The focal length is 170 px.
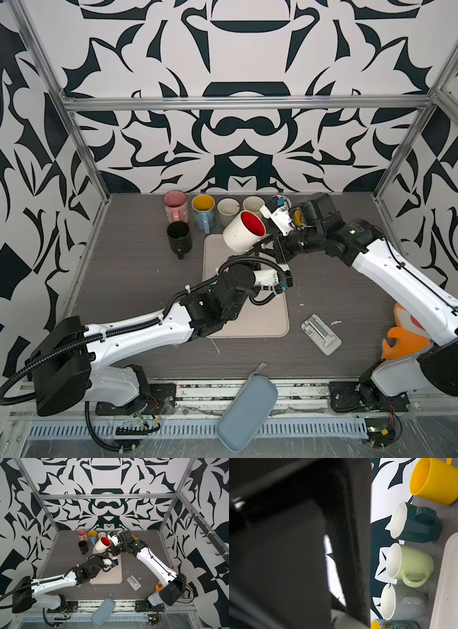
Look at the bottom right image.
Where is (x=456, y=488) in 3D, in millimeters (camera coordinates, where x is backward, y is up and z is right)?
(-353, 116, 250)

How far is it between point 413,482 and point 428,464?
4.8cm

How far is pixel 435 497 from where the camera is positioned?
36.0cm

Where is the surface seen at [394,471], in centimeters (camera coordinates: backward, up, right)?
(-62.2, 24.5, 18.8)

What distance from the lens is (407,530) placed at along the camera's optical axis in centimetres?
37.8

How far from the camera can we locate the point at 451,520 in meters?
0.377

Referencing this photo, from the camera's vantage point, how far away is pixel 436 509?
43.9 centimetres

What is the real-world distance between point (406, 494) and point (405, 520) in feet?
0.984

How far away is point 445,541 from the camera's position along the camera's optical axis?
0.387 m

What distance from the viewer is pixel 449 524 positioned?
381 millimetres

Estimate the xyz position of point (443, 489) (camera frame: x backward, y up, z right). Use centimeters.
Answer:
(-35.0, 11.0, 21.7)

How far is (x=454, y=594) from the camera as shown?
12.76 inches

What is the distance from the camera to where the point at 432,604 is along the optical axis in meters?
0.388

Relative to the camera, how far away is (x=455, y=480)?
350mm

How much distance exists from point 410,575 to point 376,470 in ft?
1.287
